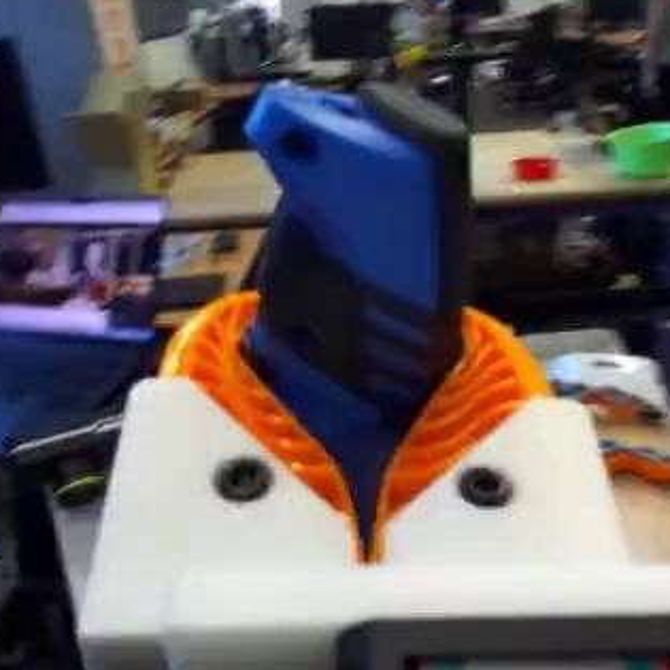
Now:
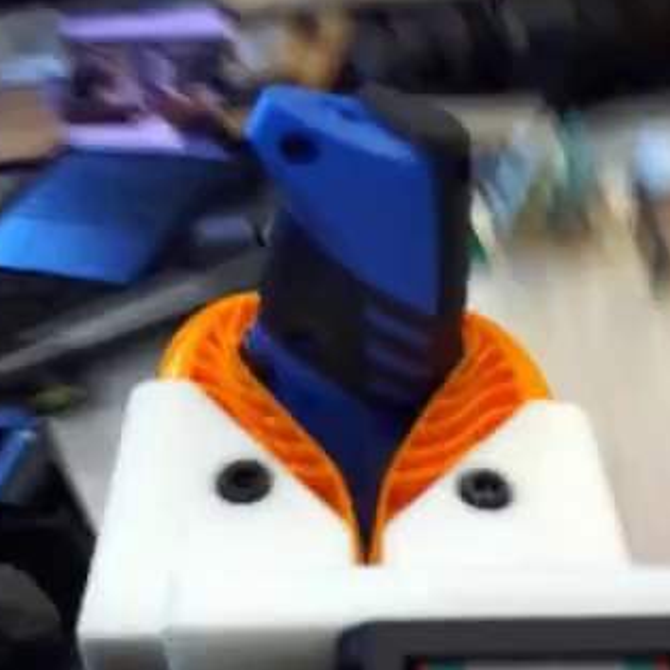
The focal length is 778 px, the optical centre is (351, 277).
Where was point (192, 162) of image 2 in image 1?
[111, 343]
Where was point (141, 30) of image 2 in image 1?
[79, 217]
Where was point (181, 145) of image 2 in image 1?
[104, 327]
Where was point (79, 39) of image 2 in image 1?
[15, 222]
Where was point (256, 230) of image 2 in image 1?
hidden
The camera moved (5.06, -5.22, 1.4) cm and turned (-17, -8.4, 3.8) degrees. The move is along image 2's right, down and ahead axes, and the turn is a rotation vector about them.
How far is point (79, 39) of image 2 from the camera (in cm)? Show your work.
In image 1: (15, 222)
Lens distortion: small
With the camera's turn undone = (15, 222) rotated by (17, 8.4, -3.8) degrees = (117, 7)
Disparity in x = 117 - 79 = 38 px
Pixels from centre = 117 - 351 = -234 px
Depth = (focal length × move right - pixels from centre × move ahead) / disparity = (778 × 5.06 - (-234) × 1.4) / 38 = (3936.68 - (-327.6)) / 38 = 4264.28 / 38 = 112.2 cm
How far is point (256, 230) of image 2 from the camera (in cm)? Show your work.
In image 1: hidden, so can't triangulate
Estimated depth ≈ 93.9 cm
